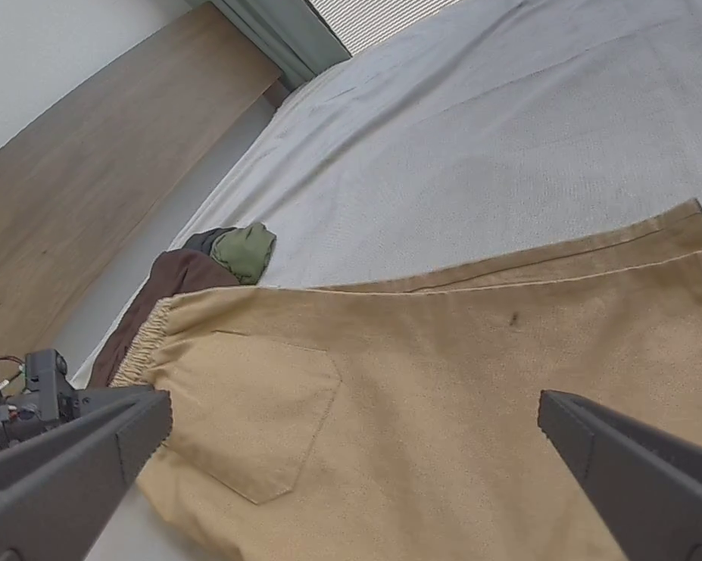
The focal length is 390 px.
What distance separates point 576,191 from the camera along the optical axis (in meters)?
0.266

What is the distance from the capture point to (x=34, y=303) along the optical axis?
75.5cm

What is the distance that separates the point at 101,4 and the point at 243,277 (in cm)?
113.1

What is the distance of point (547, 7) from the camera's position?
1.579ft

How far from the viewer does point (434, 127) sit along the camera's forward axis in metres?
0.472

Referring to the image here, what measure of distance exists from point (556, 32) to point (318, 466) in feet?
1.816

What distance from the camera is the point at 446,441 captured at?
20.7cm

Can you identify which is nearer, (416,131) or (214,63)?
(416,131)

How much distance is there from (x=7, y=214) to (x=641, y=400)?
43.21 inches

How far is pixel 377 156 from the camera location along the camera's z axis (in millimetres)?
527

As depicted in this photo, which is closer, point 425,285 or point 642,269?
point 642,269

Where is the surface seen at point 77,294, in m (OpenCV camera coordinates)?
(-0.641, 0.056, 0.824)

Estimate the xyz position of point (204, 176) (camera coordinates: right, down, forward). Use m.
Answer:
(-0.440, -0.297, 1.097)

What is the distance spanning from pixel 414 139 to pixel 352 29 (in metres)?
0.957

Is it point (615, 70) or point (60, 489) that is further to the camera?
point (615, 70)

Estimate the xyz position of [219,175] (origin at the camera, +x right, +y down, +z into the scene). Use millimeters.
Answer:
(-405, -313, 1141)

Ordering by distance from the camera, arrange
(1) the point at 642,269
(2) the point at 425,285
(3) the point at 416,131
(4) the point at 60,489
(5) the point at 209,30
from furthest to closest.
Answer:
(5) the point at 209,30 > (3) the point at 416,131 > (2) the point at 425,285 > (1) the point at 642,269 > (4) the point at 60,489

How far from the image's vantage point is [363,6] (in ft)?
3.559

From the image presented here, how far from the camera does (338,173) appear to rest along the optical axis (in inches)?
22.69

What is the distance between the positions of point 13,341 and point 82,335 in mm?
164

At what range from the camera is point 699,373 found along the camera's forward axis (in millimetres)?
140

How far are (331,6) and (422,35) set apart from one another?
535 millimetres

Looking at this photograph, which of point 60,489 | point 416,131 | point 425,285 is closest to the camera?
point 60,489
